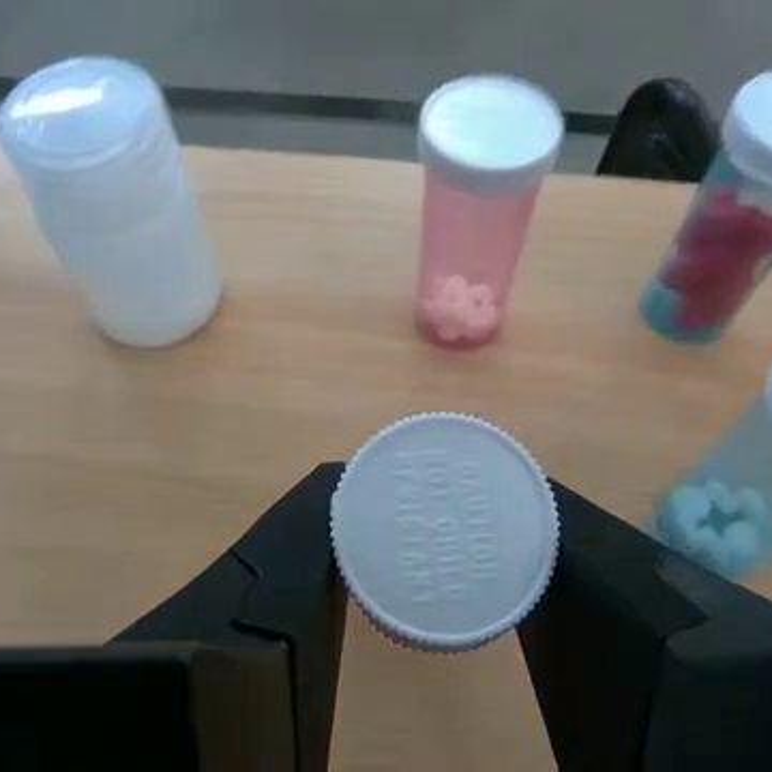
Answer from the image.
open gripper how much for the white bottle at pixel <110, 204>? Approx. 3.4 cm.
What's the end-to-end length of the white bottle at pixel <110, 204>? Approx. 6.6 cm.
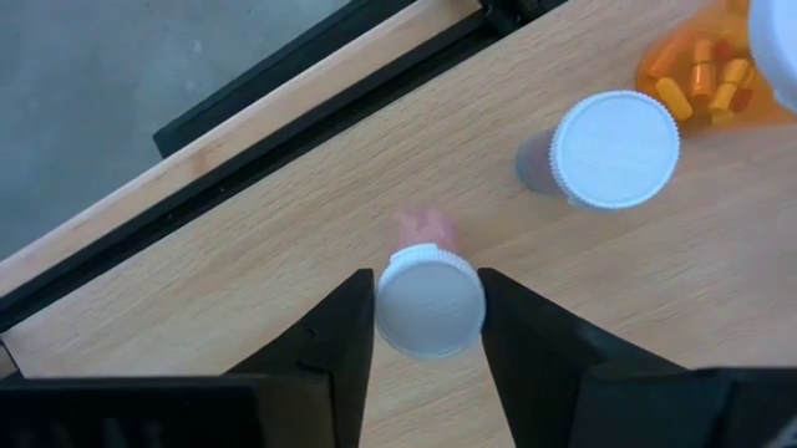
open gripper how much for the wider white cap at pixel <615, 148>? Approx. 2.8 cm.
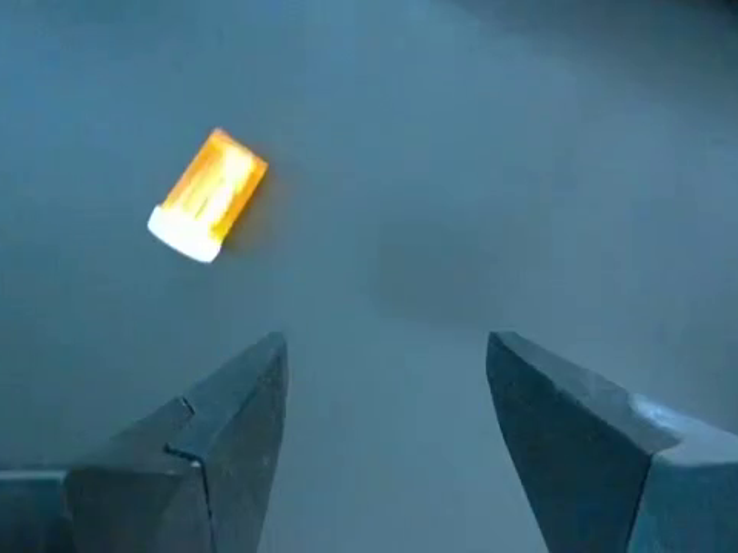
open gripper how much for the orange bottle at pixel <209, 194>? Approx. 4.3 cm.
